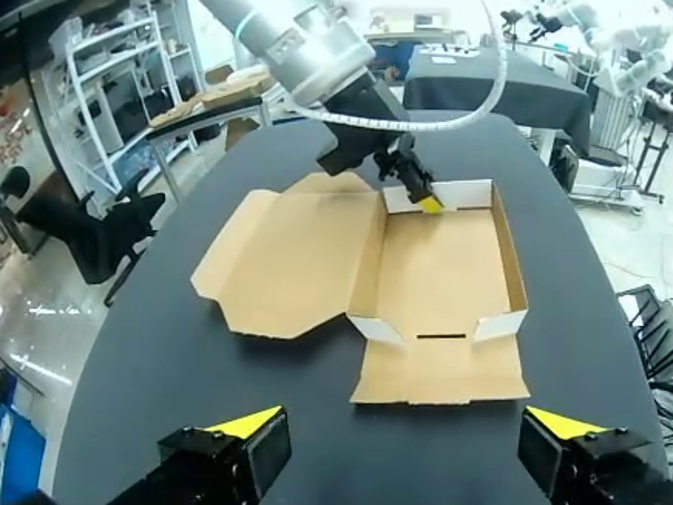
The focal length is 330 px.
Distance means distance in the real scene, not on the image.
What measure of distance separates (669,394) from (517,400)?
1049 mm

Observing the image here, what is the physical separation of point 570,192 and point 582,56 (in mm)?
2493

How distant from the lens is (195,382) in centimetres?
30.6

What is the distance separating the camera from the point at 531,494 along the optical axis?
0.521 ft

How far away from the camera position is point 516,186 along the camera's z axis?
445mm

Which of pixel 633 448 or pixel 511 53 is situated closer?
pixel 633 448

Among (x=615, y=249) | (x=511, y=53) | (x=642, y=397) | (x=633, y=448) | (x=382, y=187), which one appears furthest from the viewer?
(x=511, y=53)

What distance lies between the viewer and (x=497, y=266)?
32.8cm

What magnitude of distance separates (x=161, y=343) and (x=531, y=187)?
0.571 metres

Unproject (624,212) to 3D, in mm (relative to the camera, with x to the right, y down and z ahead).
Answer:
(1677, -326, 1377)

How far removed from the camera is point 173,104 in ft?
9.193

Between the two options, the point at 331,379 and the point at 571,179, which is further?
the point at 571,179

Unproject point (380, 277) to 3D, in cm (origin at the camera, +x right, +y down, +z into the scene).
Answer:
(4.8, 2.7, 35.2)

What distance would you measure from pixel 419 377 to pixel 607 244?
1.616 meters

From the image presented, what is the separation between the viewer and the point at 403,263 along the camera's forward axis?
1.182 ft

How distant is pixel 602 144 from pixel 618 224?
0.502 meters

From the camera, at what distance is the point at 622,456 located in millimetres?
43

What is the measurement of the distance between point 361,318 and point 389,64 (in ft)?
13.251

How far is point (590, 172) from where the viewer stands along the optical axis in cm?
129.3

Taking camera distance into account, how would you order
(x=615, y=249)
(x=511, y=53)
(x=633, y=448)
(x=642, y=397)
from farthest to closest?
(x=511, y=53) > (x=615, y=249) > (x=642, y=397) > (x=633, y=448)

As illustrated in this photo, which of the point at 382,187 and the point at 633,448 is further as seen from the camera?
the point at 382,187

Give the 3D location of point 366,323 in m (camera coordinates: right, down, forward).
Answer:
(0.026, 0.061, 0.276)

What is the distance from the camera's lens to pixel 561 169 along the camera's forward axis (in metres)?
1.447
